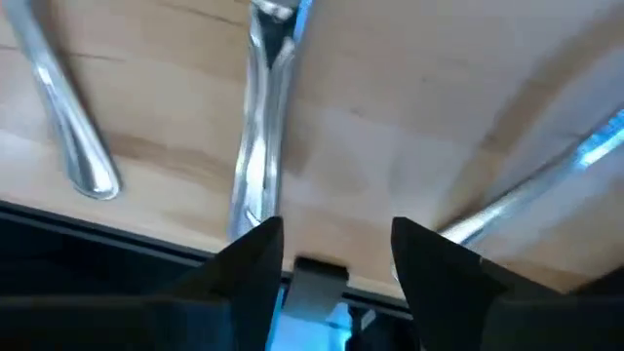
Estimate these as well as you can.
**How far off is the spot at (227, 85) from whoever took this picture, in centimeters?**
About 9.8 centimeters from the camera.

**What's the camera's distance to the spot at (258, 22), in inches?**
The depth is 3.2 inches.

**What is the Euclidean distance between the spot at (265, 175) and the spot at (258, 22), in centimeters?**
~5.1 centimeters

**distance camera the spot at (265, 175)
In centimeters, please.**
Roughly 11.4 centimeters from the viewpoint.

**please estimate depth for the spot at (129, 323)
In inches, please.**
I'd say 1.3 inches.

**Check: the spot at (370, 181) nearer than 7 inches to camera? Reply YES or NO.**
YES.

